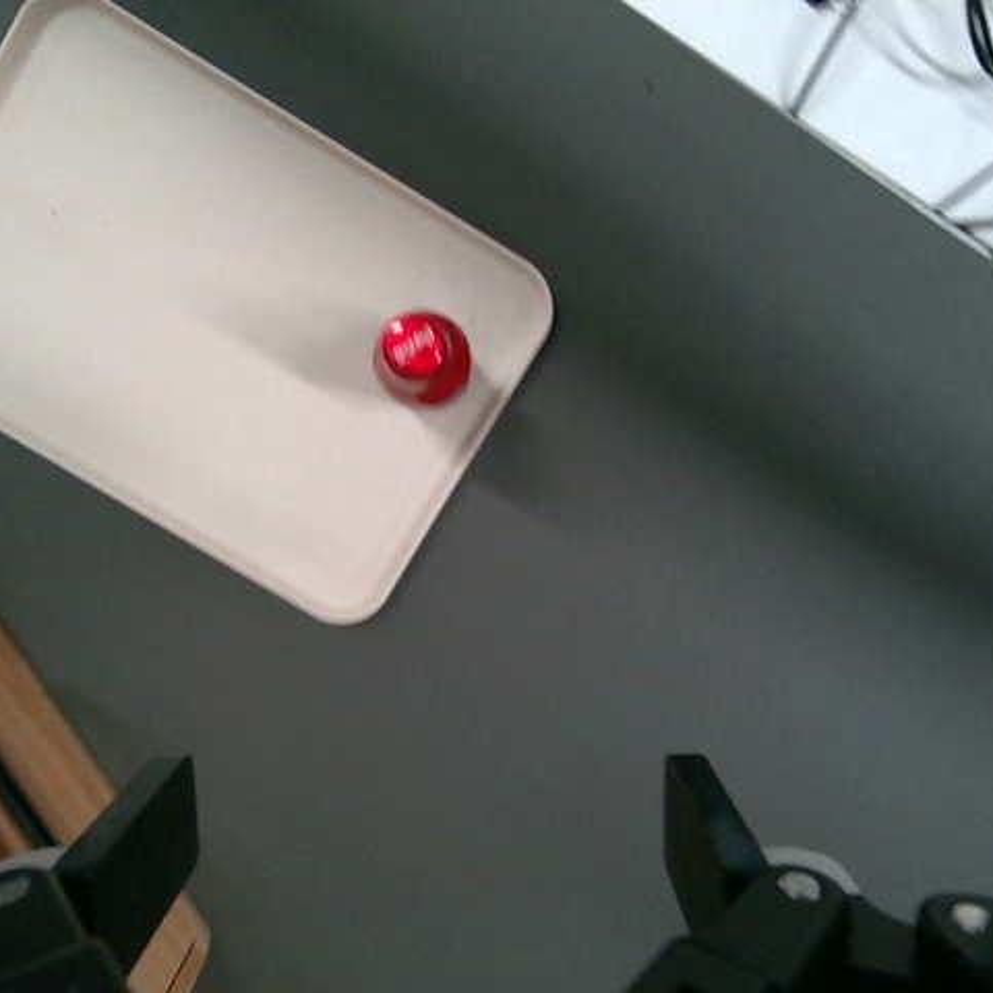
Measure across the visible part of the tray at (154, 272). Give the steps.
True span ~ 26.9 cm
Edge pixels: (95, 487), (310, 129)
Span in pixels = sqrt((310 - 95)**2 + (487 - 129)**2) = 418 px
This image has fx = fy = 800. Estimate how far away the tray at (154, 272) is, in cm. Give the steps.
Depth = focal length * true span / span in pixels = 800 * 26.9 / 418 = 51.5 cm
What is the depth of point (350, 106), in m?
0.501
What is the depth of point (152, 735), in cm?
53.6
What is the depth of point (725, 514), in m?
0.536
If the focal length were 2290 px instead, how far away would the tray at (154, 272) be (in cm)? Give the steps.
Depth = focal length * true span / span in pixels = 2290 * 26.9 / 418 = 147.4 cm
